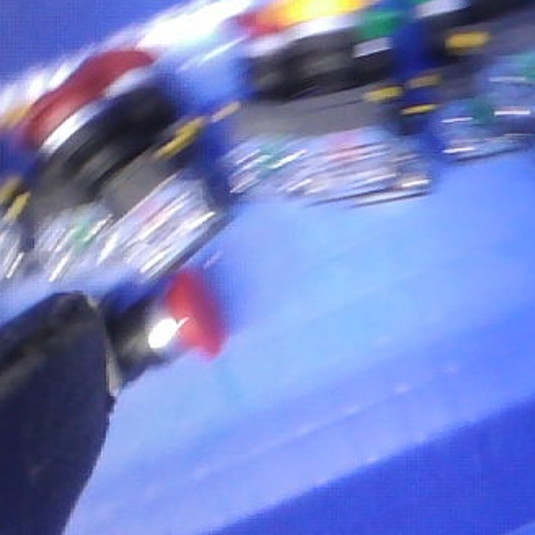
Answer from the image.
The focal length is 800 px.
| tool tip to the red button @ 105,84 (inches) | 9 |
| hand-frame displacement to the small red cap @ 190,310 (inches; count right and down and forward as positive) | -3, 3, 6 |
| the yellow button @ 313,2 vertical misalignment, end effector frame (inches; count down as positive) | -1 |
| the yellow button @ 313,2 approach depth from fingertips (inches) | 8 |
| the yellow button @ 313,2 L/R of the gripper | left |
